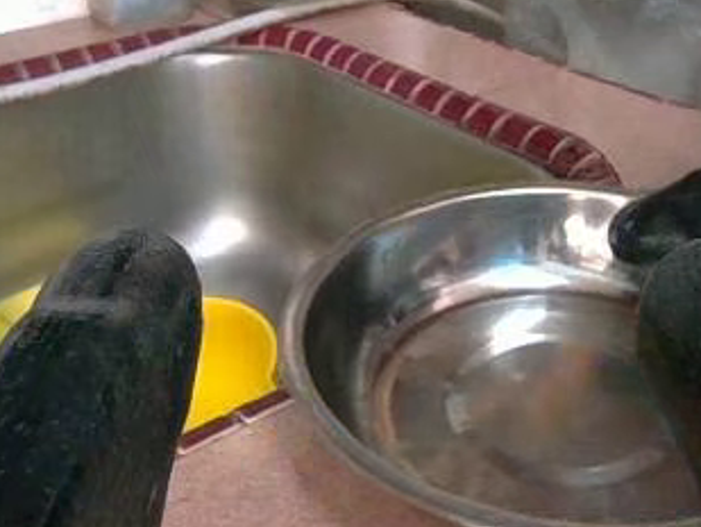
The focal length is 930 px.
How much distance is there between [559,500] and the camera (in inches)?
8.97

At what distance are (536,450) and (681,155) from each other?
19.4 cm

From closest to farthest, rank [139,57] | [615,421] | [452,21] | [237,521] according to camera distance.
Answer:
[237,521]
[615,421]
[139,57]
[452,21]

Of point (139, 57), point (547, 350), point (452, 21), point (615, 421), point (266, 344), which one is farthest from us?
point (452, 21)

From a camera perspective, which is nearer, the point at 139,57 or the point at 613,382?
the point at 613,382

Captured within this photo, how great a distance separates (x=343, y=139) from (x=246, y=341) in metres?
0.143

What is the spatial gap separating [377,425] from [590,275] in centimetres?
9.3

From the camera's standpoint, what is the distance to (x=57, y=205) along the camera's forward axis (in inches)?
21.40

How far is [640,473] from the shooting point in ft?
0.767

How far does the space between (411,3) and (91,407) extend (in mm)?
583

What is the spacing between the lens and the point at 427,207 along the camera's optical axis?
300mm

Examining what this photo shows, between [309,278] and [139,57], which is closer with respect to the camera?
[309,278]

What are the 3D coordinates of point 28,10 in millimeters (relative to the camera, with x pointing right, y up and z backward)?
(-205, 162, -575)

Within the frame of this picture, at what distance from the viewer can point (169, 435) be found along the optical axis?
0.305 ft

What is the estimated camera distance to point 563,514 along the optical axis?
22.3cm

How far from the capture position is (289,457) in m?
0.243

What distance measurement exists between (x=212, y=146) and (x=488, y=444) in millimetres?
371

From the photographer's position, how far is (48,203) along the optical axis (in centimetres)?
53.9

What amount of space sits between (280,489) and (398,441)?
0.036 m

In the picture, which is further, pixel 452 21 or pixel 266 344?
pixel 452 21

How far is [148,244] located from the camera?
10.1 cm

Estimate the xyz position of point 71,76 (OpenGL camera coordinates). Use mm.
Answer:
(-157, 106, -511)

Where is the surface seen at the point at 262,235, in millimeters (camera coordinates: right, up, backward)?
(-57, 19, -598)
